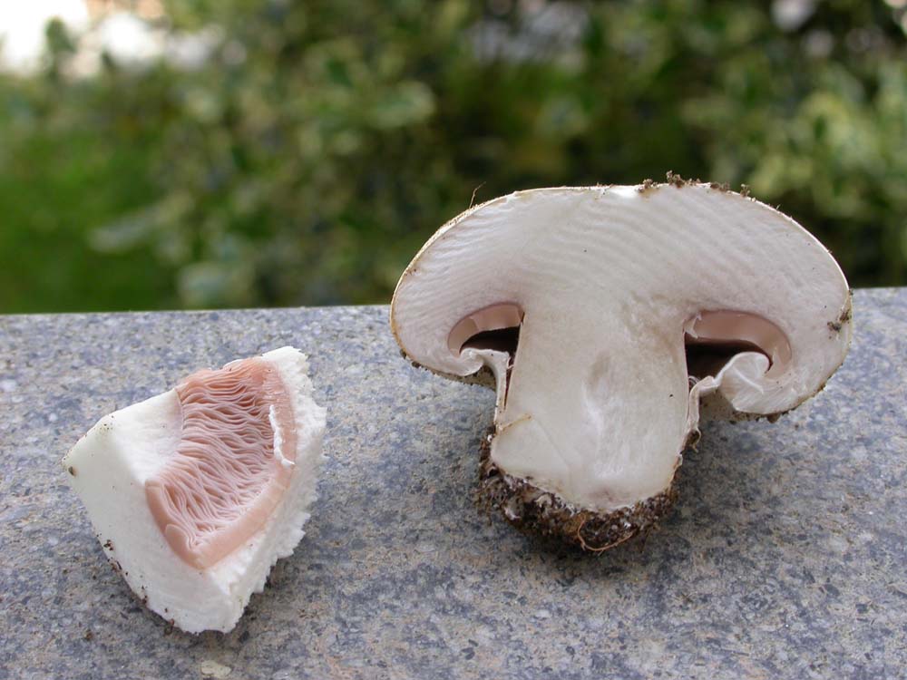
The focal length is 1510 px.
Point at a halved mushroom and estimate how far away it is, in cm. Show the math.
Position in the image: (619, 335)
Endpoints: (409, 357), (848, 292)
Span in pixels = sqrt((848 - 409)^2 + (357 - 292)^2) = 444 px
Real span: about 7.7 cm
Depth = focal length * real span / span in pixels = 1510 * 7.7 / 444 = 26.2 cm
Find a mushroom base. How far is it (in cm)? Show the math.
Position in the image: (562, 513)
Endpoints: (479, 488), (651, 528)
Span in pixels = sqrt((651 - 479)^2 + (528 - 488)^2) = 177 px
Real span: about 3.0 cm
Depth = focal length * real span / span in pixels = 1510 * 3.0 / 177 = 25.6 cm
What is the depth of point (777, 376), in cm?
26.8
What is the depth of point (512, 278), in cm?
26.9
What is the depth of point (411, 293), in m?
0.267
